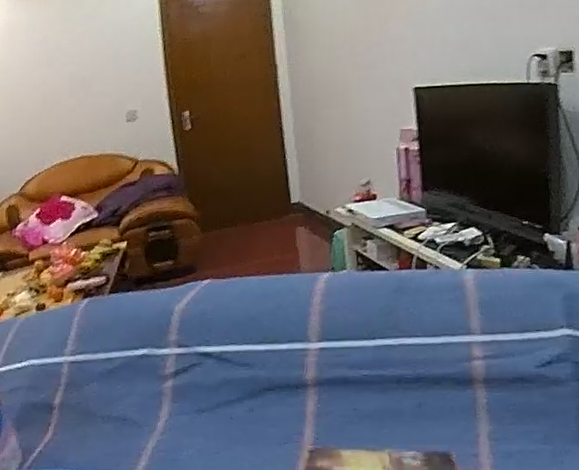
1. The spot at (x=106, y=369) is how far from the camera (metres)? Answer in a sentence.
I'd estimate 0.33 m.
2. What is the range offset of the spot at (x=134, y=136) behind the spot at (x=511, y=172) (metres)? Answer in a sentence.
It's 2.54 m farther away.
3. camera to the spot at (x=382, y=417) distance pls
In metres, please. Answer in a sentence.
I'd say 0.26 m.
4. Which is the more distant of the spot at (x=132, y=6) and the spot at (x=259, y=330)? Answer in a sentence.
It would be the spot at (x=132, y=6).
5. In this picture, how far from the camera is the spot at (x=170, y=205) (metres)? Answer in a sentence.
I'd estimate 3.29 m.
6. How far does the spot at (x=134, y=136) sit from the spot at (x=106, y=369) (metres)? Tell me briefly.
Roughly 4.03 m in a straight line.
